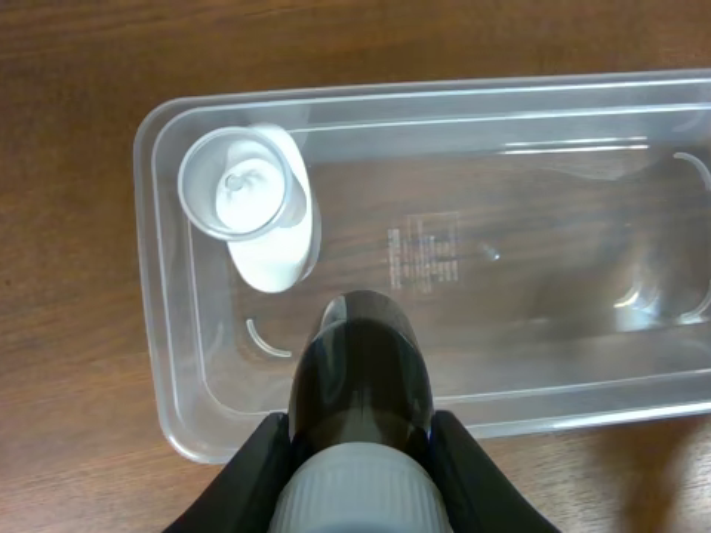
Is the dark bottle at column 365, row 372 farther from the camera than the white bottle at column 254, row 209, or is it the other way around? Reply in plain English.
Out of the dark bottle at column 365, row 372 and the white bottle at column 254, row 209, the one further from the camera is the white bottle.
the depth at pixel column 613, row 49? Reply in plain English.
Pixel column 613, row 49 is at a depth of 282 mm.
What's the depth to pixel column 228, row 91? Reply in plain English.
Looking through the camera, pixel column 228, row 91 is about 269 mm away.
Could you estimate how much farther pixel column 569, row 199 is from the camera than pixel column 208, row 196? Reply in plain English.
Along the optical axis, pixel column 569, row 199 lies beyond pixel column 208, row 196 by 146 mm.
I need the actual distance from pixel column 86, row 375 to the dark bottle at column 365, row 372, not the on-screen one. Reply in plain English.
The vector from pixel column 86, row 375 to the dark bottle at column 365, row 372 has a length of 232 mm.
Please report the distance between the lens and pixel column 117, row 145. Reply in plain English.
The camera sees pixel column 117, row 145 at a depth of 266 mm.
dist pixel column 208, row 196 to the white bottle at column 254, row 209? Reply in plain English.
In the real scene, pixel column 208, row 196 and the white bottle at column 254, row 209 are separated by 13 mm, point to point.
